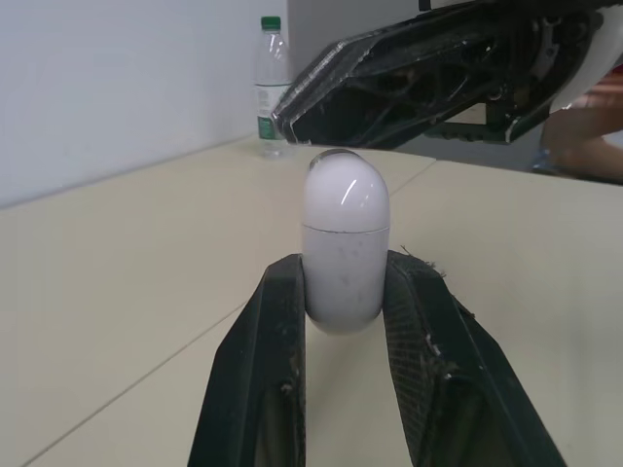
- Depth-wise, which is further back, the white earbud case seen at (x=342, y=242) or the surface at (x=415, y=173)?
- The surface at (x=415, y=173).
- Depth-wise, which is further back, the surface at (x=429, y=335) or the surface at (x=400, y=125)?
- The surface at (x=400, y=125).
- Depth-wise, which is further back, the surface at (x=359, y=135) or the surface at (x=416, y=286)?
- The surface at (x=359, y=135).
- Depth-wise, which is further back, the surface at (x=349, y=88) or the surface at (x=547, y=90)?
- The surface at (x=547, y=90).
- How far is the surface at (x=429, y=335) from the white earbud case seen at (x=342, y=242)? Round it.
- Around 1 inch.
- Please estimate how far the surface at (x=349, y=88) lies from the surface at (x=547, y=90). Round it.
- Around 3 inches.
